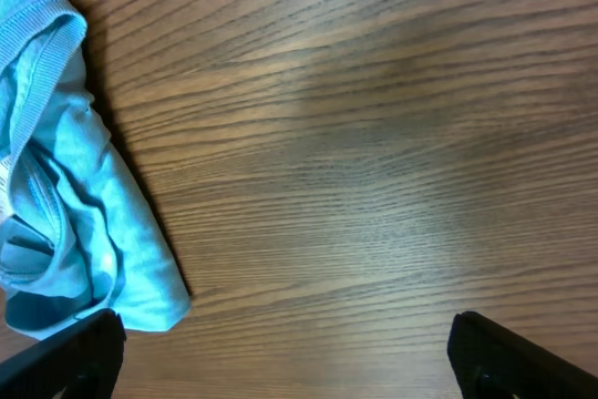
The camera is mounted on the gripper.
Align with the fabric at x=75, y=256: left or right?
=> Left.
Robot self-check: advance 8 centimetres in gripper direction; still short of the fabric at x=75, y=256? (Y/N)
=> Y.
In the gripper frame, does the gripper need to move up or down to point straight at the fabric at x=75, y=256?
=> Down.
